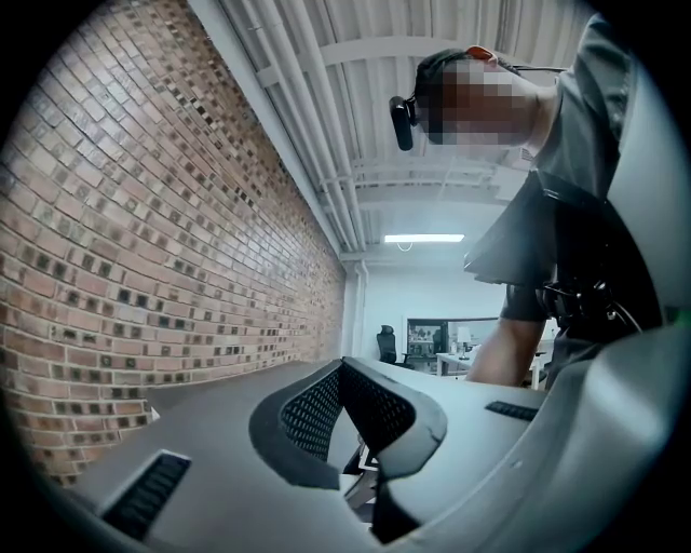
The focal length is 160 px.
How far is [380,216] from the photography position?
2.619 meters

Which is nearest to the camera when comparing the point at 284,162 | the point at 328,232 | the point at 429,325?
the point at 284,162

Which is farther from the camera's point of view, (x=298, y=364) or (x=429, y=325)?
(x=429, y=325)

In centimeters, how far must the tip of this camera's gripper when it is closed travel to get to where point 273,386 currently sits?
82.7

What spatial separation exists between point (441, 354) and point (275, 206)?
9.041 ft

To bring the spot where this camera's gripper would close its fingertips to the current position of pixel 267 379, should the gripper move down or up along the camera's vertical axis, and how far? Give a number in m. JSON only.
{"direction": "down", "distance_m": 0.520}

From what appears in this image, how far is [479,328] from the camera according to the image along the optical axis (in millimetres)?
2985

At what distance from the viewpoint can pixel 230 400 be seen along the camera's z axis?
427mm

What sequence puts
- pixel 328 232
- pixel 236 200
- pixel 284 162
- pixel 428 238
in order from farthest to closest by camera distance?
pixel 328 232, pixel 428 238, pixel 284 162, pixel 236 200

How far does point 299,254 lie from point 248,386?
1.230 meters

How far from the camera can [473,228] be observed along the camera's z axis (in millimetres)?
2411

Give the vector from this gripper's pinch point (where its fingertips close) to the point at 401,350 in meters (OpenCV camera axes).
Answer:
(1.097, 1.521, 2.906)

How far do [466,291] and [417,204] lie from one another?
95.59 inches

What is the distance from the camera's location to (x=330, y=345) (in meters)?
2.583

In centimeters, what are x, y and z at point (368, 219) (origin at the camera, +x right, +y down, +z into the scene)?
(38.7, -91.4, 272.2)

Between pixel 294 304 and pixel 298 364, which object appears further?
pixel 294 304

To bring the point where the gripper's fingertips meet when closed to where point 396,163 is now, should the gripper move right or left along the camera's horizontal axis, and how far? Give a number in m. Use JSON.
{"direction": "right", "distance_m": 0.528}

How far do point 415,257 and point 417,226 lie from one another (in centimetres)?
57.2

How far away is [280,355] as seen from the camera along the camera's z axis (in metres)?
1.222

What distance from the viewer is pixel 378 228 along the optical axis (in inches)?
114.61

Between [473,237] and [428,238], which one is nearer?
[428,238]

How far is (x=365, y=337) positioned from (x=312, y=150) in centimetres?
317.9

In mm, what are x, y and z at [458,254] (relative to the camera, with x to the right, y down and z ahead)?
(2117, -346, 2722)

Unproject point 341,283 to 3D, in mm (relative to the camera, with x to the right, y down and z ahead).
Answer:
(-93, 222, 3296)

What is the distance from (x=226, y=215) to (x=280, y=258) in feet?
1.887

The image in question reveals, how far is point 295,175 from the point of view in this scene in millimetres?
1395

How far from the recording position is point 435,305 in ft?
10.336
